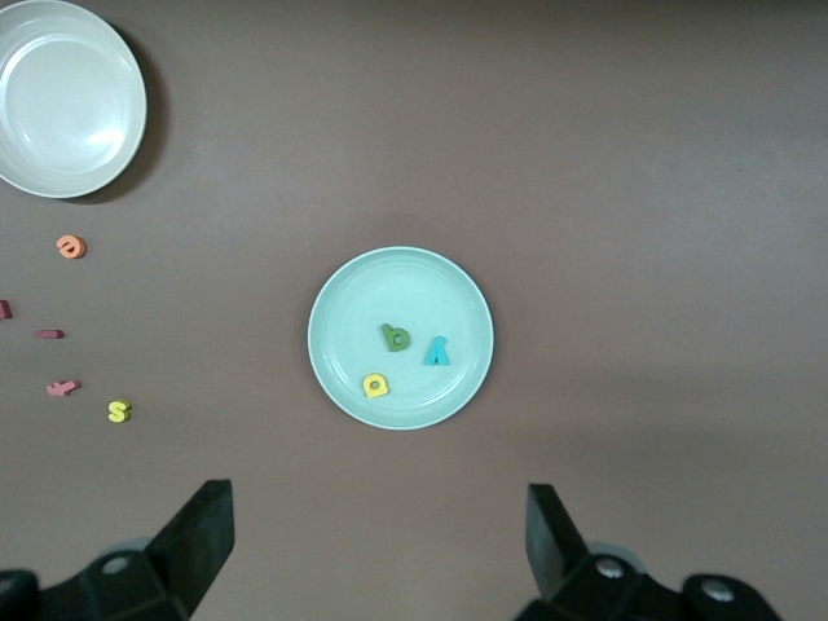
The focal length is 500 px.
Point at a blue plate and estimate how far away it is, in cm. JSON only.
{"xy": [412, 291], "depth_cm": 55.0}
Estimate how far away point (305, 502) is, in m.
0.59
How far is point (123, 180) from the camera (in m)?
0.55
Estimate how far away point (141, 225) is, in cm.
55.9
